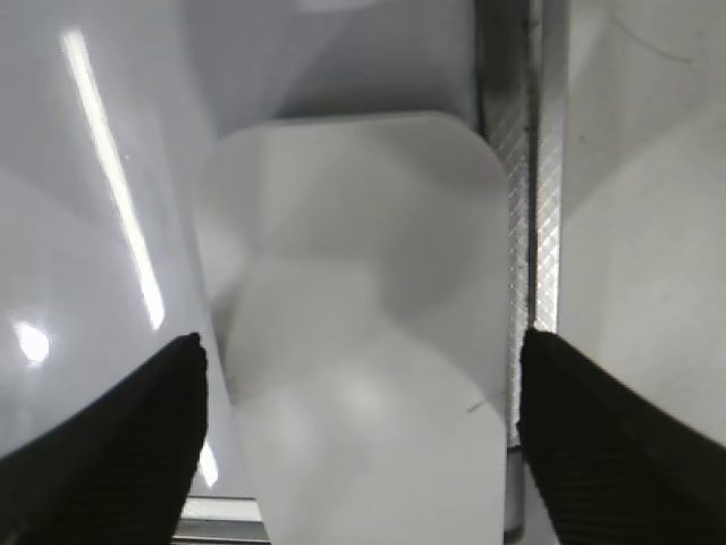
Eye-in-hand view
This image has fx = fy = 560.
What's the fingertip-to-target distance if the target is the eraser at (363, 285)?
0.8 inches

